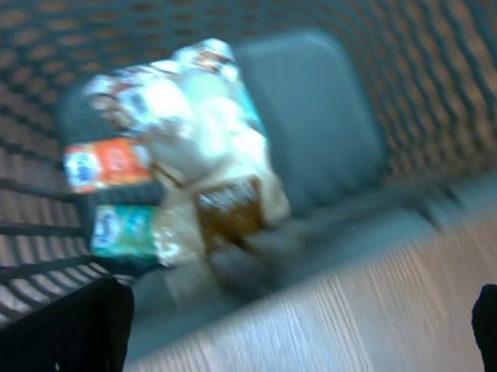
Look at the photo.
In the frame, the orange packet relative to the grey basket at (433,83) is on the left.
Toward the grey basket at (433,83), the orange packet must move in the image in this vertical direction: up.
